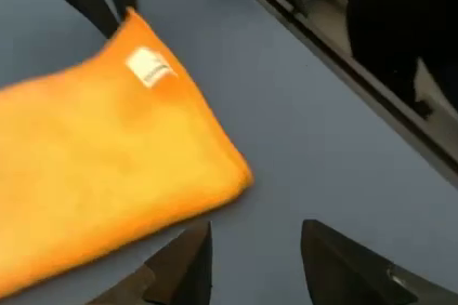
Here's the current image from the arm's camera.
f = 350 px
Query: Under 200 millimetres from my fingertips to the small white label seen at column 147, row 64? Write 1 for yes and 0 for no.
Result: 1
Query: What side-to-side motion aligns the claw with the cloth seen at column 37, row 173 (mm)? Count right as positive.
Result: -124
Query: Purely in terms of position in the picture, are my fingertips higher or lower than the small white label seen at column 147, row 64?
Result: lower
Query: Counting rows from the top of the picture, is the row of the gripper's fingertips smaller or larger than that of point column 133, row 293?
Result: smaller
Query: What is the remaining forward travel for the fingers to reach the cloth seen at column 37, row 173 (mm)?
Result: 102
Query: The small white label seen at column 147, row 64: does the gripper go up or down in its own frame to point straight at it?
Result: up
